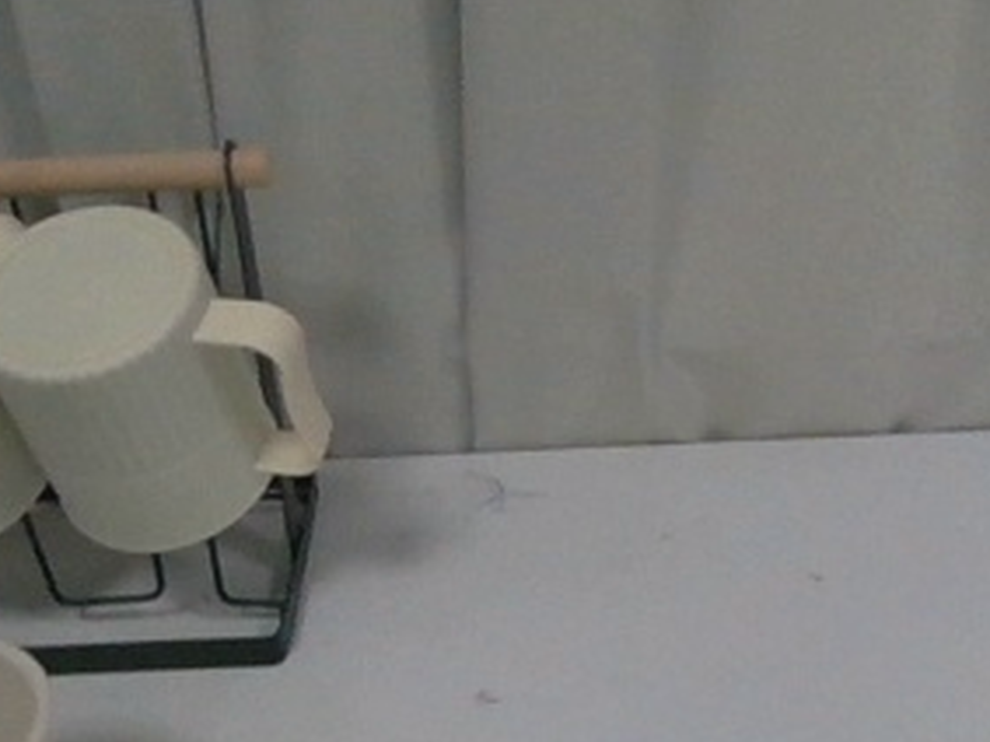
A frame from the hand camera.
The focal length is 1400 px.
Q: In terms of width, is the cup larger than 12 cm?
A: nope
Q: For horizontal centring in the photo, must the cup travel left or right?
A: right
